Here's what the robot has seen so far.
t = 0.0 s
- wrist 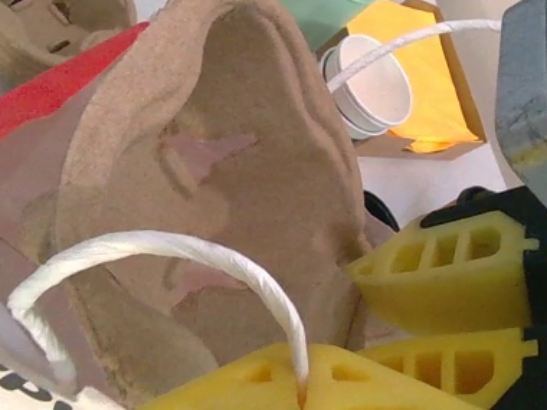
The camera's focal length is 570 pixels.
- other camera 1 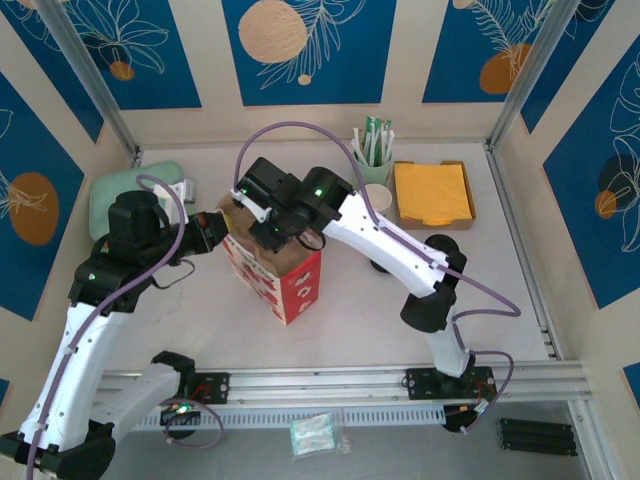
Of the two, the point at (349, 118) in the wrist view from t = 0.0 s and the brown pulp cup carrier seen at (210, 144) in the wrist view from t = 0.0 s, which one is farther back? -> the point at (349, 118) in the wrist view from t = 0.0 s
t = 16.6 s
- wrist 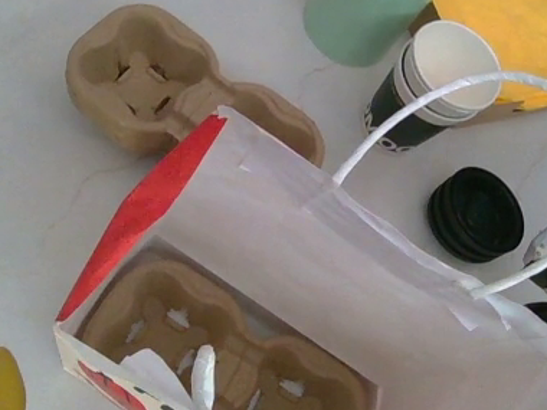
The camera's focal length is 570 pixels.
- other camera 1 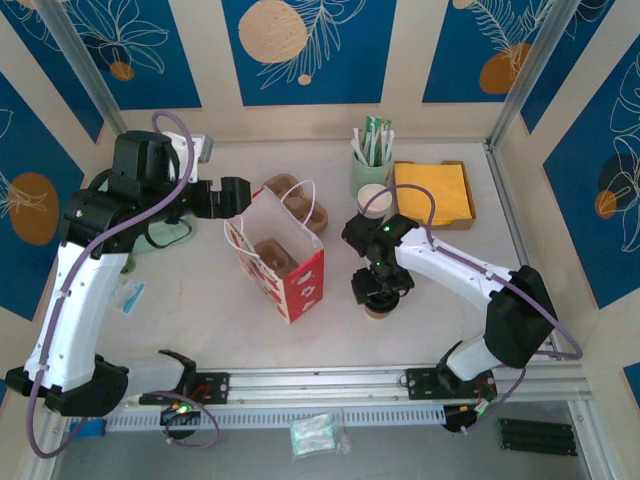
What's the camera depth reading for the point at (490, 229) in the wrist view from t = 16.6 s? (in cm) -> 55.0 centimeters
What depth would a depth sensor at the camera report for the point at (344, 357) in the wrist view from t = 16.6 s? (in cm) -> 43.4 centimeters
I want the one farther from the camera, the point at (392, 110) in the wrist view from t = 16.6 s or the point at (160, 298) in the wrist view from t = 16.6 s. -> the point at (392, 110) in the wrist view from t = 16.6 s
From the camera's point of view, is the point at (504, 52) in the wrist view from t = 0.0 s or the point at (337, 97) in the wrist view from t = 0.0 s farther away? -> the point at (337, 97) in the wrist view from t = 0.0 s
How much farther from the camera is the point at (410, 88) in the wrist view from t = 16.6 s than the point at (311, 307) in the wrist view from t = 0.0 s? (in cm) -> 31.5 centimeters
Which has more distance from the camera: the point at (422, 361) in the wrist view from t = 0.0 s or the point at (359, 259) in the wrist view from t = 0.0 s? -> the point at (359, 259) in the wrist view from t = 0.0 s
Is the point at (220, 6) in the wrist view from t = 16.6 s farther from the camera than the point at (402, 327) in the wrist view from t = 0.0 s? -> yes
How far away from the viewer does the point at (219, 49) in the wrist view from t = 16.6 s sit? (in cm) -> 56.2 centimeters
